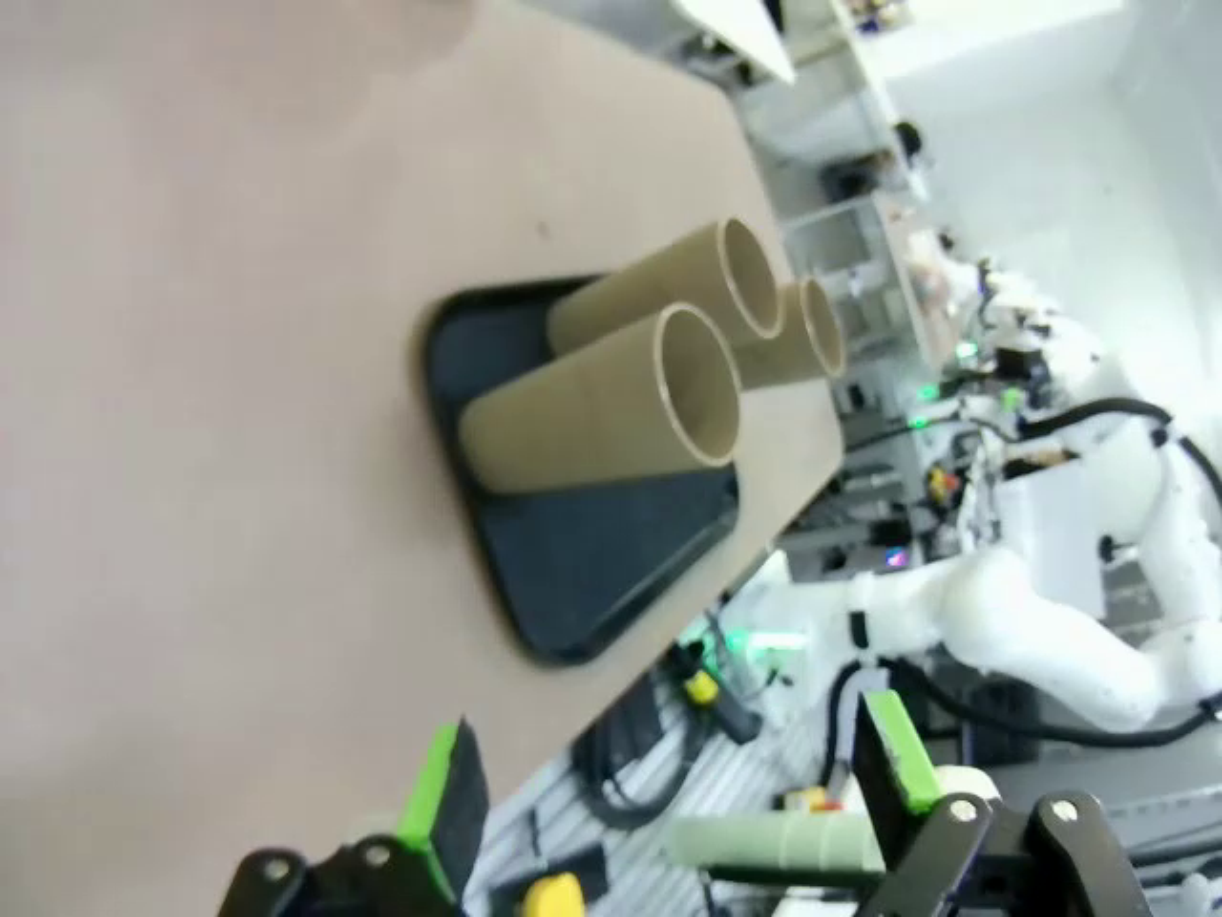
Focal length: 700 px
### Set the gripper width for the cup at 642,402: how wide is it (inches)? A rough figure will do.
3 in

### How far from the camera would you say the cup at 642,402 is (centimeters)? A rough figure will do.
33 cm

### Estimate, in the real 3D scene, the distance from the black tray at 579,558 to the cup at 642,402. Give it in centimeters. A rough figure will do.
19 cm

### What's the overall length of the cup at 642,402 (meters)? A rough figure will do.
0.17 m

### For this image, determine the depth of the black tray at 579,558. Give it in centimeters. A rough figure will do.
49 cm

